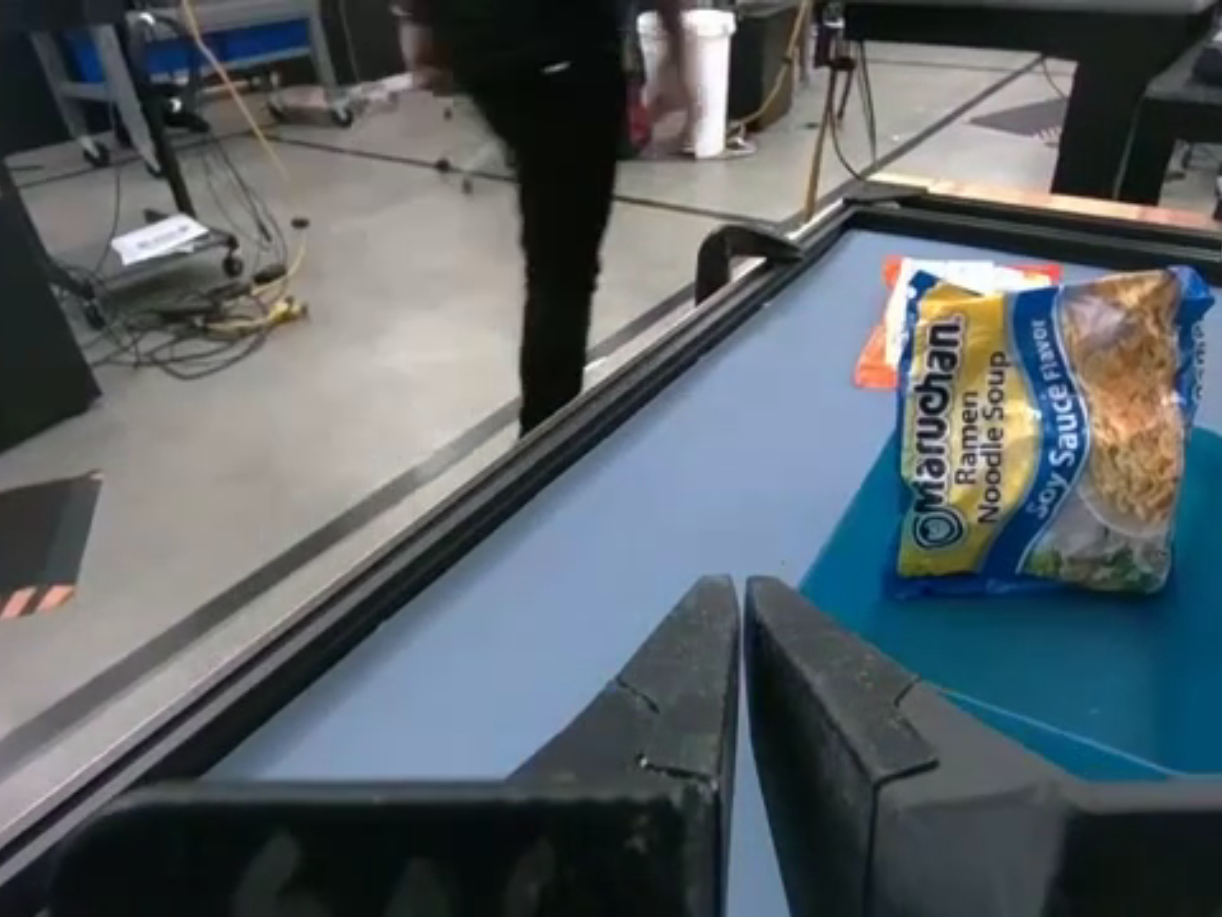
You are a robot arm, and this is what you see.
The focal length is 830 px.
If the image were mistakenly rotated a full 360 degrees, which side of centre would the blue-and-yellow packet seen at x=1050, y=373 land on, left or right? Answer in JSON.
Answer: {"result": "right"}
Within the frame, could more equal-width items be lined up side by side to the left of the blue tray seen at x=1101, y=676 than to its right? Answer in JSON.
Answer: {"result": "yes"}
